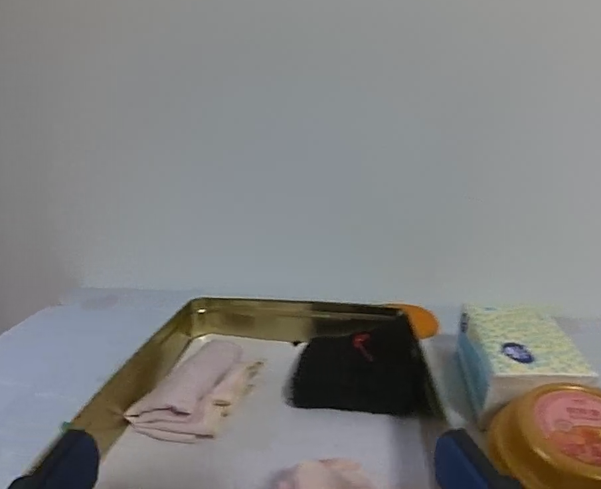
> Not the pixel distance, the real one: how far is the surface at [351, 295] from the surface at [235, 244] (m)?
Straight-line distance, the surface at [351, 295] to the surface at [235, 244]: 0.159 m.
> distance camera the surface at [474, 2]
(in m)
The depth of the surface at [474, 2] is 0.389 m.
> Give me the difference in range between the surface at [351, 295] and the surface at [217, 460], the first being farther. (in m)
How much farther the surface at [351, 295] is than the surface at [217, 460] from the camera: 0.290 m.
> Out of the surface at [235, 244] and the surface at [530, 149], which is closer in?
Out of the surface at [235, 244] and the surface at [530, 149], closest to the camera is the surface at [530, 149].
> distance camera the surface at [426, 218]
(in m)
In camera coordinates, the surface at [426, 218] has a depth of 0.465 m.
> Please verify whether the lens is less than 0.8 m from the surface at [47, 309]. Write 1 for yes and 0 for no.
1
> Can you measure the surface at [474, 2] to the surface at [47, 309] (m)?
Between the surface at [474, 2] and the surface at [47, 309], the distance is 0.663 m.
